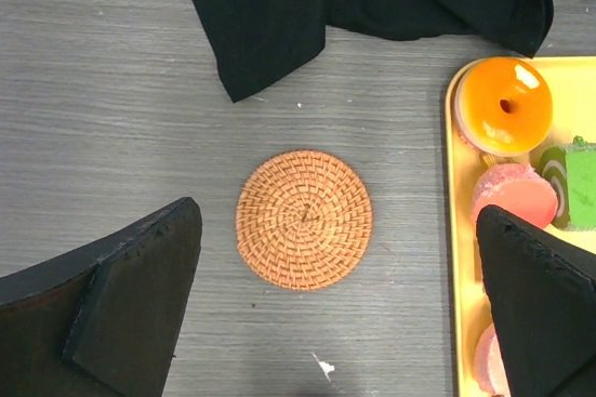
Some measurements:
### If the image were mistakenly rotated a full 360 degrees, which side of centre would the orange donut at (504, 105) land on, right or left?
right

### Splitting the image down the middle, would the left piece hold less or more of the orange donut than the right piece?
less

